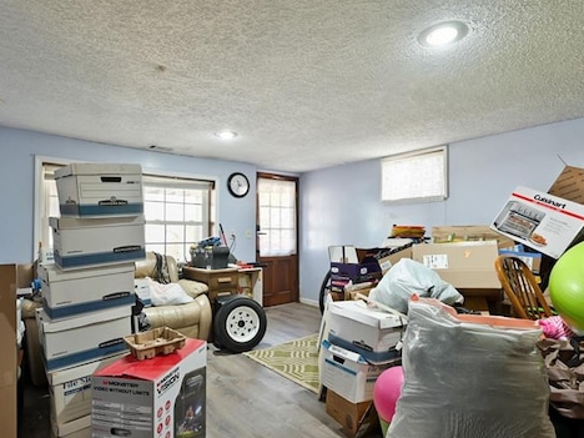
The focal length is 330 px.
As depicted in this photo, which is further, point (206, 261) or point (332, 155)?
point (332, 155)

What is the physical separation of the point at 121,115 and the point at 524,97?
3.26 meters

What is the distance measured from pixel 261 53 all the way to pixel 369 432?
2319 mm

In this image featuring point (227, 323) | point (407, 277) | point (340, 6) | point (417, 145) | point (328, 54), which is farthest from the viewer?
point (417, 145)

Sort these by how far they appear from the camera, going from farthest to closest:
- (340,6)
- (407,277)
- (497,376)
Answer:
(407,277) → (340,6) → (497,376)

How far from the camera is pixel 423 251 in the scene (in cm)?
301

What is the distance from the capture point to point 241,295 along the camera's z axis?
369cm

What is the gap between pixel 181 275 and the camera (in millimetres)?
4011

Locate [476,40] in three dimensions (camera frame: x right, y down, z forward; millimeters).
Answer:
(967, -933, 1817)

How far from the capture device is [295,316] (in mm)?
4714

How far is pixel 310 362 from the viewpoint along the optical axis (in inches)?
118

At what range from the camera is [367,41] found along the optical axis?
5.97 feet

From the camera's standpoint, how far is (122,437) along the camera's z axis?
1.41 metres

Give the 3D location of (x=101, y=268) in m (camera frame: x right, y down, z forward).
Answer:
(-1.15, 0.30, 1.94)

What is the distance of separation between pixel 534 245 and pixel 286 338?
2513 millimetres

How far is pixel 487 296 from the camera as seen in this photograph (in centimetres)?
271

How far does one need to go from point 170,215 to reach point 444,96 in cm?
345

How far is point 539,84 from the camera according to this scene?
7.72ft

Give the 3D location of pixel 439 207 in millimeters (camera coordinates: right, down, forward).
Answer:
(1749, -121, 3975)

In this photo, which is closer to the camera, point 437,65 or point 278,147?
point 437,65

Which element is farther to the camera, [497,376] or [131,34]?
[131,34]

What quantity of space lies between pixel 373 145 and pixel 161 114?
2354mm

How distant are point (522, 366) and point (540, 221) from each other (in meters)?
1.94
